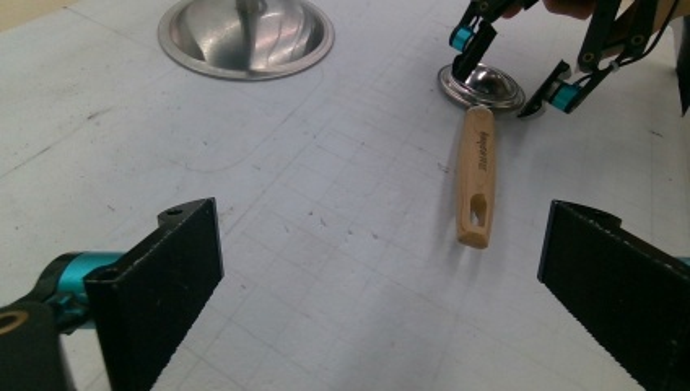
point (x=451, y=129) depth (from camera):
261 millimeters
point (x=137, y=77) depth (from camera):
257 millimeters
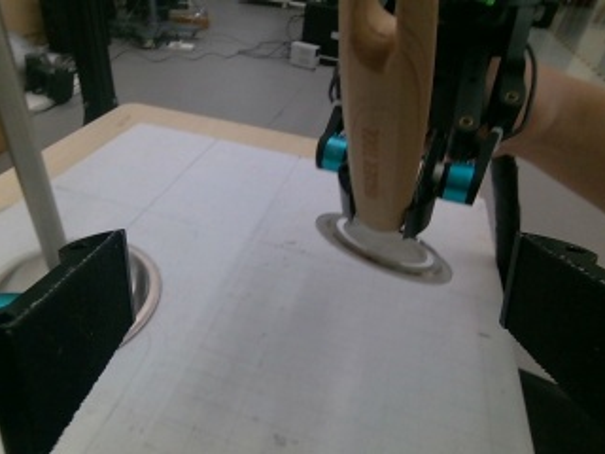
point (x=218, y=152) depth (from camera):
559 millimeters
point (x=445, y=218) depth (from camera):
499 millimeters
